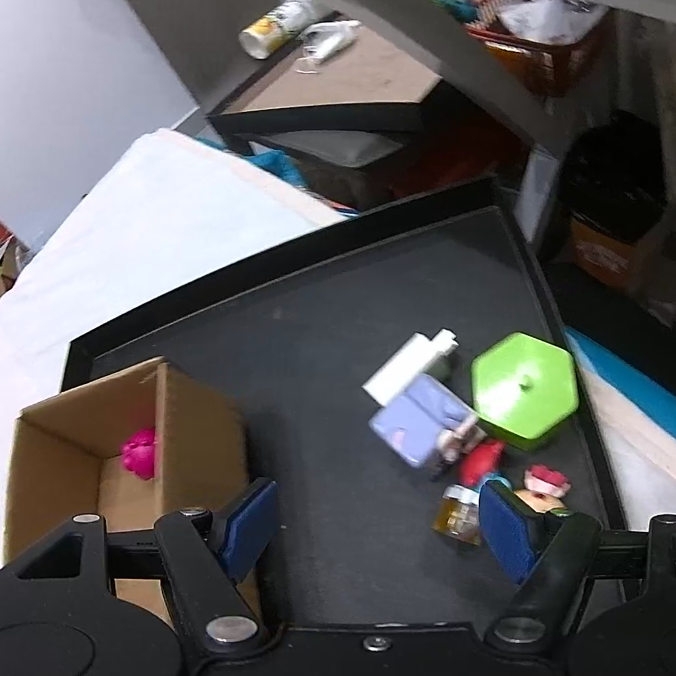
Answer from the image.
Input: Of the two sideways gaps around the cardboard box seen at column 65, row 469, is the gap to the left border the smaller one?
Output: yes
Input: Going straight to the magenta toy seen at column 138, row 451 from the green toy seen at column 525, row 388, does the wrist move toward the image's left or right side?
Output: left
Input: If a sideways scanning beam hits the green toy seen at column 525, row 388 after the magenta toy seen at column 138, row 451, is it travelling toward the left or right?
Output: right
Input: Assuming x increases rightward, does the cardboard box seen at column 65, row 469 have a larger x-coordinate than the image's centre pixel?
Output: no
